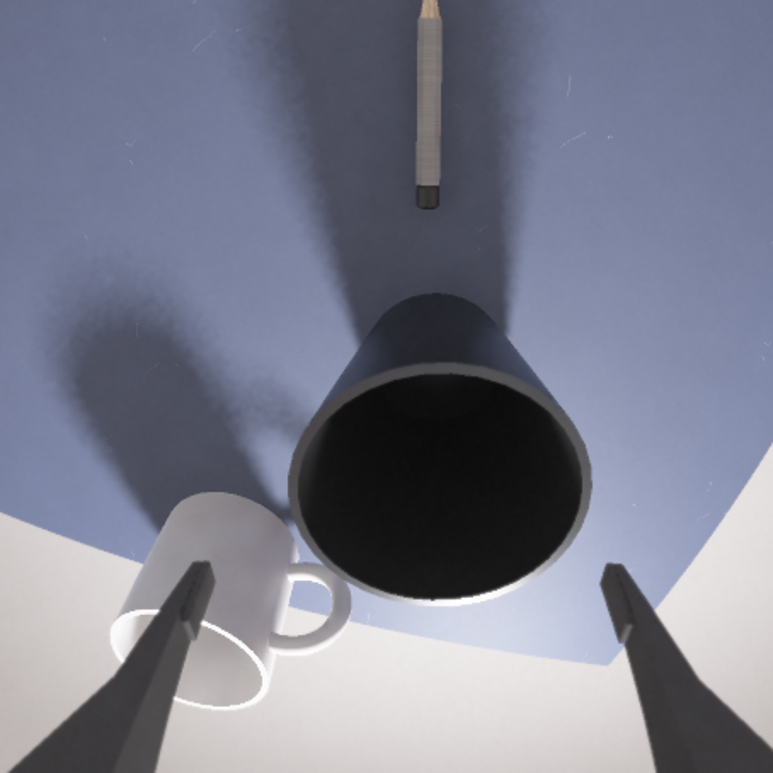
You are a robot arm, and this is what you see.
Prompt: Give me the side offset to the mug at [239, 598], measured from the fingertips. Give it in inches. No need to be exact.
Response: My estimate is 3 inches to the left.

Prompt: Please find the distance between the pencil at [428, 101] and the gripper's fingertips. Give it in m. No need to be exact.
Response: The gap is 0.17 meters.

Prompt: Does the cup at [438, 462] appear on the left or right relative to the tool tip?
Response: Right, that's it.

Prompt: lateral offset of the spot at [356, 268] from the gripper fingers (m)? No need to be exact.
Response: Looks like 0.02 meters to the left.

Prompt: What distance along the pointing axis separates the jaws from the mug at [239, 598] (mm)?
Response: 81 millimeters or so.

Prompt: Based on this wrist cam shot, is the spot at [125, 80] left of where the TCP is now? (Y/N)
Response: Y

